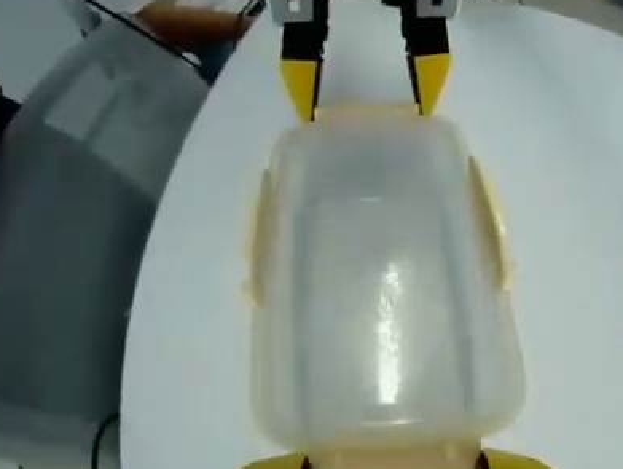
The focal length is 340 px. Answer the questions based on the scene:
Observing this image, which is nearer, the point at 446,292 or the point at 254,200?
the point at 446,292

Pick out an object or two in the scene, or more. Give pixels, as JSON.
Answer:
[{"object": "clear plastic food container", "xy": [386, 292]}, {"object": "grey mesh chair", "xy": [51, 252]}]

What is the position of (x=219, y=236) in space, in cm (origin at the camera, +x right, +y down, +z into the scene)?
(-7.5, 0.0, 26.6)

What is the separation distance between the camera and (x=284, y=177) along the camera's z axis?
23.0cm

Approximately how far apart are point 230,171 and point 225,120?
0.08 meters

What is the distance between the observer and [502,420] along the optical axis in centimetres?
14.7

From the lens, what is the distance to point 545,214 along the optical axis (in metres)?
0.22

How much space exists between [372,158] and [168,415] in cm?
23.0

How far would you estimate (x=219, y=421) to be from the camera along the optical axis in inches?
7.71

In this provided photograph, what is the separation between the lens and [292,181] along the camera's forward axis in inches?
8.92

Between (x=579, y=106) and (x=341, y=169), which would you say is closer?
(x=341, y=169)

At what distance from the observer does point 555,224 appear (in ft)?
0.69

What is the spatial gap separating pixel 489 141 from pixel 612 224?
5.19 inches

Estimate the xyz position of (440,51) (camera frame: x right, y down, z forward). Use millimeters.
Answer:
(65, -106, 161)

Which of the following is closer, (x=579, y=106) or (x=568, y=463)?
(x=568, y=463)

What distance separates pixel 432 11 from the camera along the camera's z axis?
0.479 feet

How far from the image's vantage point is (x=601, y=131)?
0.828 feet

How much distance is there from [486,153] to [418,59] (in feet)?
0.43
